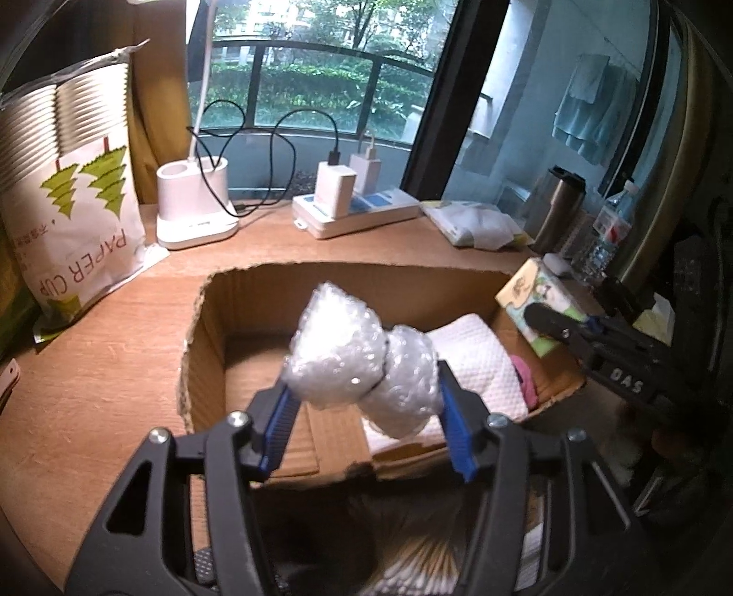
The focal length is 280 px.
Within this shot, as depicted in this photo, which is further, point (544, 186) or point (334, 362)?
point (544, 186)

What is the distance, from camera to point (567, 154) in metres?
1.308

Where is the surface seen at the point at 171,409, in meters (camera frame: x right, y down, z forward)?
(-0.133, 0.079, 0.149)

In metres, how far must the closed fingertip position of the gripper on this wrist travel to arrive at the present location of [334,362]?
0.039

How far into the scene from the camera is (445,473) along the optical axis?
14.7 cm

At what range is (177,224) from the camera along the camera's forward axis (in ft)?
0.879

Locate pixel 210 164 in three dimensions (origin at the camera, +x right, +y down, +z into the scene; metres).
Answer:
(-0.183, -0.157, 0.273)

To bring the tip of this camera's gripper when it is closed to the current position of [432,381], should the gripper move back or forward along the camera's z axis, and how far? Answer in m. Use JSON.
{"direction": "back", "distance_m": 0.030}

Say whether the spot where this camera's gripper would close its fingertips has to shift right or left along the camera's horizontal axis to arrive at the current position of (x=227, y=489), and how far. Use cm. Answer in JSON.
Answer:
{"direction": "left", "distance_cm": 3.2}

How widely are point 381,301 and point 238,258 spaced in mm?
163

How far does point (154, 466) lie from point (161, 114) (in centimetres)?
36.1

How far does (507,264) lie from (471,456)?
0.396 m

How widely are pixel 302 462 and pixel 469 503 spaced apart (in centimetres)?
11.8

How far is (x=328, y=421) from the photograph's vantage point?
0.573ft

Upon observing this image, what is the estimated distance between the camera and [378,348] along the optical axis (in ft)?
0.329

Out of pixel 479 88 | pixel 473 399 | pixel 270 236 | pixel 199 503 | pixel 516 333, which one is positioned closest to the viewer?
pixel 473 399

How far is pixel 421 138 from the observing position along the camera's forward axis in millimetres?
489

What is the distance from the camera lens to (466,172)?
195.6cm

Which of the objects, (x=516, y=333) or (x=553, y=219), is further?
(x=553, y=219)

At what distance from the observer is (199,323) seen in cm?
13.7

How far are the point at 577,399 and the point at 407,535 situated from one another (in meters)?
0.251

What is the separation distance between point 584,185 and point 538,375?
0.400m

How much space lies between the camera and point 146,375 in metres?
0.159

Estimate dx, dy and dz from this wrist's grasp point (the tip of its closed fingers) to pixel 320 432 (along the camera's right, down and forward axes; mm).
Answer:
(-28, 55, 37)

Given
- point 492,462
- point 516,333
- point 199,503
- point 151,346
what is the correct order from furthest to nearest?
point 516,333 > point 151,346 > point 199,503 > point 492,462

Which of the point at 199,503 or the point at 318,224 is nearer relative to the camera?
the point at 199,503

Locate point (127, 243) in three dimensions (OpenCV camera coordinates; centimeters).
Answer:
(-22.4, -5.0, 19.2)
